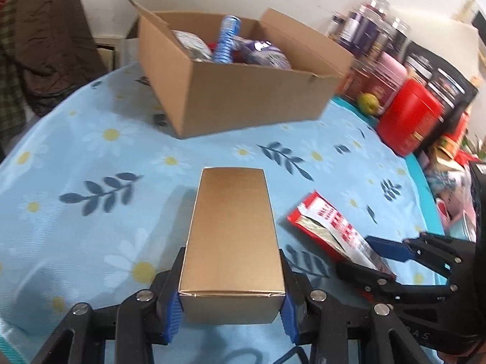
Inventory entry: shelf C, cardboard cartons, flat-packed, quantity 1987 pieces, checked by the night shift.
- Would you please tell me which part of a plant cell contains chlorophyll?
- Chlorophyll is found in the chloroplasts.
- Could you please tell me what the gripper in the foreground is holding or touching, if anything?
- It is holding a shiny, gold-brown rectangular box between its fingers.
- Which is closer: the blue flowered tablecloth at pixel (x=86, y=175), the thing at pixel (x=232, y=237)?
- Looks like the thing at pixel (x=232, y=237).
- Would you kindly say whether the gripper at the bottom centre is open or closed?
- It is partly open, with its fingers closed around the sides of an object.
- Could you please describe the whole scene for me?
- A black gripper with blue finger pads holds a gold-brown box above a table covered with a light blue cloth patterned with flowers and leaves. An open cardboard box with several items inside stands at the back, and a red and white packet lies to the right near another black robotic device. Jars, a red container and other items are crowded along the right side.
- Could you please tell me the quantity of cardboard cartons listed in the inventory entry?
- 1987 pieces
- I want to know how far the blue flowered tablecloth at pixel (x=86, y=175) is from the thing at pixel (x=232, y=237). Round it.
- roughly 14 cm
